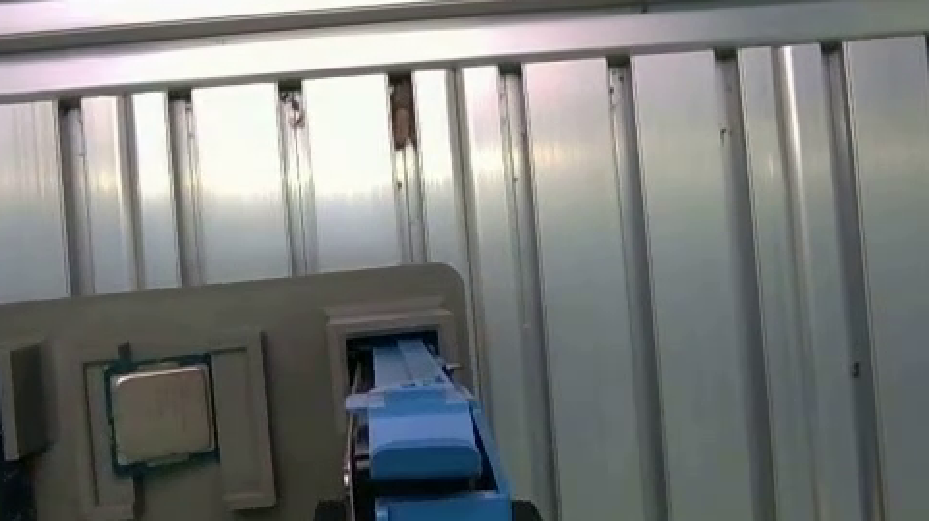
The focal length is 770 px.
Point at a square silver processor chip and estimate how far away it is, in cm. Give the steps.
Pixel: (159, 404)
Edges: (157, 364), (166, 462)
Apparent span = √((166 - 157)² + (462 - 364)²) = 98 px
Physical span ≈ 3.3 cm
Distance from the camera = focal length × physical span / apparent span = 770 × 3.3 / 98 = 25.9 cm
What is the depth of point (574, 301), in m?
0.278
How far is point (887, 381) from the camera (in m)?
0.279
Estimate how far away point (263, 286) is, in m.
0.267
